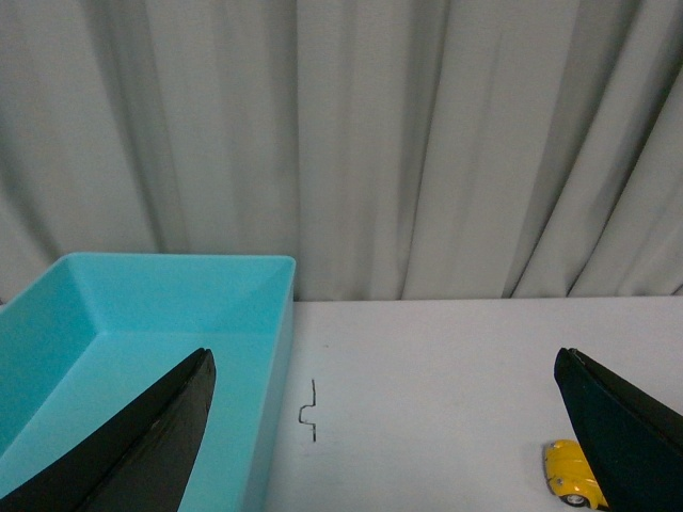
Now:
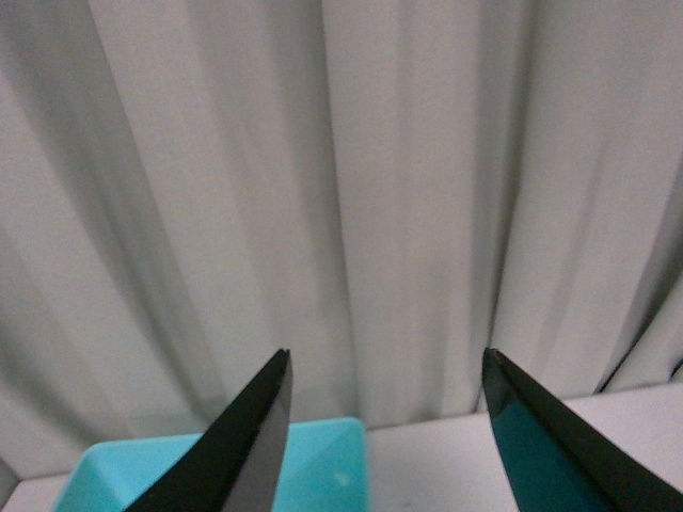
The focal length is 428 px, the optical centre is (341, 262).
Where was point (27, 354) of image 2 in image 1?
[22, 172]
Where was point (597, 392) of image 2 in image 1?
[504, 296]
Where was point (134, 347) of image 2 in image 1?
[113, 170]
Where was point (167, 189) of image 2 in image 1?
[154, 25]
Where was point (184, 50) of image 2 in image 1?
out of view
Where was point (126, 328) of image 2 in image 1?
[108, 149]
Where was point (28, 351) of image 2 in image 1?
[23, 169]
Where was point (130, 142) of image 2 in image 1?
out of view
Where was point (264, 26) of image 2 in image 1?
out of view
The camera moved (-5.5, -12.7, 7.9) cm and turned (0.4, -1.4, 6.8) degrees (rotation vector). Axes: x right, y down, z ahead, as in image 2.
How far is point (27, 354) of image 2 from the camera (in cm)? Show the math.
In image 1: (22, 172)
Lens distortion: small
Corrected for the turn = (22, 172) rotated by (-0.4, 1.4, -6.8) degrees = (30, 214)
Parallax in y = 214 - 354 = -140 px
Pixels from centre = 214 - 262 = -48 px
Depth = (focal length * move down - pixels from centre * move ahead) / parallax = (428 * (-12.7) - (-48) * 7.9) / (-140) = (-5435.6 - (-379.2)) / (-140) = -5056.4 / (-140) = 36.1 cm
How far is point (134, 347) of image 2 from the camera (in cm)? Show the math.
In image 1: (113, 170)
Lens distortion: small
Corrected for the turn = (113, 170) rotated by (-0.4, 1.4, -6.8) degrees = (118, 201)
Parallax in y = 201 - 347 = -146 px
Pixels from centre = 201 - 262 = -61 px
Depth = (focal length * move down - pixels from centre * move ahead) / parallax = (428 * (-12.7) - (-61) * 7.9) / (-146) = (-5435.6 - (-481.9)) / (-146) = -4953.7 / (-146) = 33.9 cm
